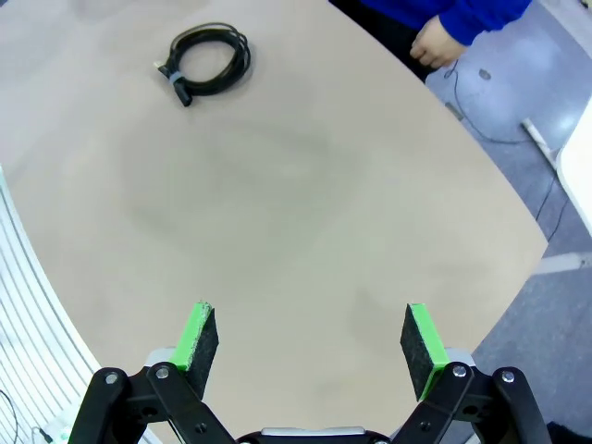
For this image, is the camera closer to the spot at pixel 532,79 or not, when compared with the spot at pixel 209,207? no
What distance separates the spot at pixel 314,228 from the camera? 0.400m
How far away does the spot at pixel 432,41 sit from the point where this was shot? 0.532m
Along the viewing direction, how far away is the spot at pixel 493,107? 1.524m
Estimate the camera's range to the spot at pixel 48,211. 0.375m
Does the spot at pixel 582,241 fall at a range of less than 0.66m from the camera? no
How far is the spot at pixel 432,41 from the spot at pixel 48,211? 0.711m
